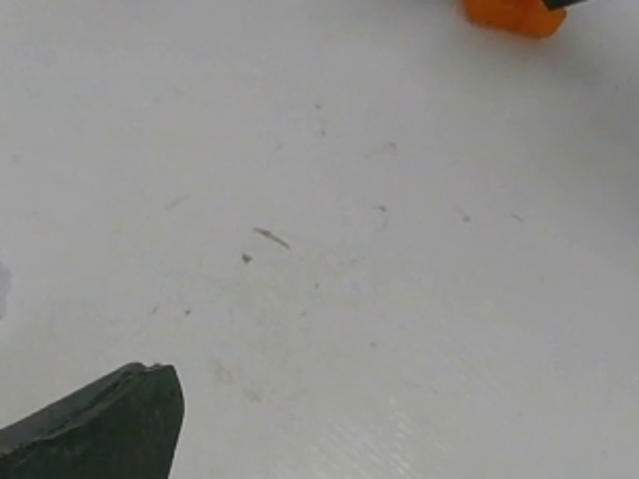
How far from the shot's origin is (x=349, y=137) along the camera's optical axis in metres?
0.388

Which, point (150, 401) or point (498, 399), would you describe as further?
point (498, 399)

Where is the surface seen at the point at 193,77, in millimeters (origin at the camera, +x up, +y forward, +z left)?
(73, 379, 56)

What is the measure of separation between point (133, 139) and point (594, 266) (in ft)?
0.727

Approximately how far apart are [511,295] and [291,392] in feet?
0.392

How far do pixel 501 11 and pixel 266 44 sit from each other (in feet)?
0.502

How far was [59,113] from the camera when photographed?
0.343m

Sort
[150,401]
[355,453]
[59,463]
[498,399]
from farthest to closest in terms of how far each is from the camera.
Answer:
[498,399] → [355,453] → [150,401] → [59,463]

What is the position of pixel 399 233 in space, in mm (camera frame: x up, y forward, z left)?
(3, 362, -36)

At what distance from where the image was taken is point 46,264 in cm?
30.0

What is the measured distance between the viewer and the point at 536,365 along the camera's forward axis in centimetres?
34.0

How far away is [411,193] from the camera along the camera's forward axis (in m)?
0.379

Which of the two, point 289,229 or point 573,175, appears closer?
point 289,229

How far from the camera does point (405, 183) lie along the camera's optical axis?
38.2 centimetres

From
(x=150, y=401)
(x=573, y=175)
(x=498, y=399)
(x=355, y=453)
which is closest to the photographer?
(x=150, y=401)

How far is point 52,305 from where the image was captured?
0.290 metres

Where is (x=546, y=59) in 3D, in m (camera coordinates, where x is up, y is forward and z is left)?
(0.109, 0.484, -0.137)

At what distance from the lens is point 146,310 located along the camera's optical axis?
30.0 cm

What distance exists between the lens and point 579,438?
1.063 feet

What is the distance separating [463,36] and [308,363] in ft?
0.810

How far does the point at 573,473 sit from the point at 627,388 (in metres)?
0.058

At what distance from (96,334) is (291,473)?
0.271ft

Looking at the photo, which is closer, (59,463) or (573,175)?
(59,463)
